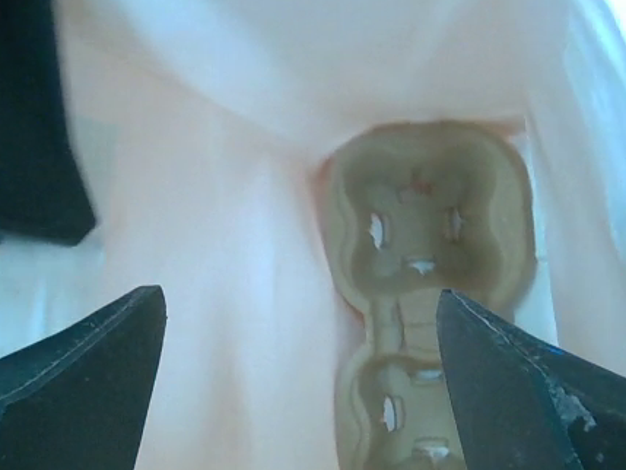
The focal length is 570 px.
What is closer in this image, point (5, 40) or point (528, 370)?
point (528, 370)

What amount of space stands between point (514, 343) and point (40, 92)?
12.1cm

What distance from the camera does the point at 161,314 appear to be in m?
0.151

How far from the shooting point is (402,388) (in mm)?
313

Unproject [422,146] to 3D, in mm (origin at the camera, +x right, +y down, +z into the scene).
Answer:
(60, -48, 315)

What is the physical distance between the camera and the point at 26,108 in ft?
0.445

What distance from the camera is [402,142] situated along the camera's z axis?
315mm

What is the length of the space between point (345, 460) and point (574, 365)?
0.755 feet

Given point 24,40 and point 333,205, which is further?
point 333,205

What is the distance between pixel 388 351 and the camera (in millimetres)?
306

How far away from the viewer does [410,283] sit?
313 millimetres

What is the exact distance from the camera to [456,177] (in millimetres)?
315

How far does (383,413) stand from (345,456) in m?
0.030

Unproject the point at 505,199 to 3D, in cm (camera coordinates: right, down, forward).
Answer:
(10.1, -1.9, 30.0)

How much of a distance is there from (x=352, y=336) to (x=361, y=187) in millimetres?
83

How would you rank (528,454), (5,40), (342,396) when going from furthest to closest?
(342,396) > (5,40) > (528,454)

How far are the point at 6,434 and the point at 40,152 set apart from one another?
0.089 metres

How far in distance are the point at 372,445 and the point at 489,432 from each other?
0.206 m

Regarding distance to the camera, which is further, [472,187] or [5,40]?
[472,187]

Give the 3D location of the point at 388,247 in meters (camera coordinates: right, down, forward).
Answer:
(0.042, 0.007, 0.322)

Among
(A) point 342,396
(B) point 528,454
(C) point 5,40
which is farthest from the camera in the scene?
(A) point 342,396

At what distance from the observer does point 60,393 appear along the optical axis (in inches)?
3.46

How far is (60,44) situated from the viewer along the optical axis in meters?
0.132
